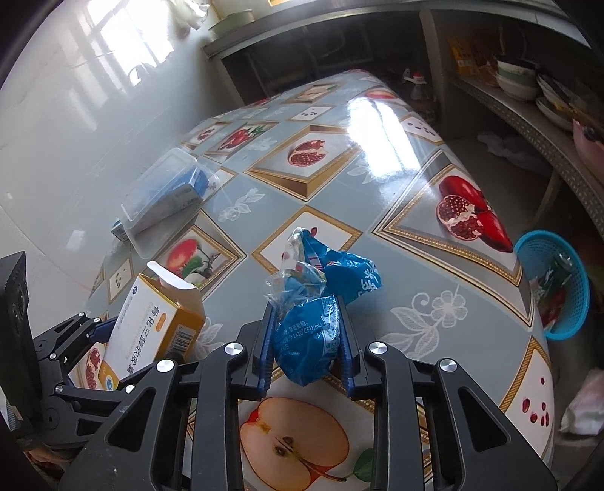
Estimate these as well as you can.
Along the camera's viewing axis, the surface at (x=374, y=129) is 26 centimetres out.
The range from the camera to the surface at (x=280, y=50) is 105 centimetres.
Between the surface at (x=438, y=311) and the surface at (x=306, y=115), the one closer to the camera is the surface at (x=438, y=311).
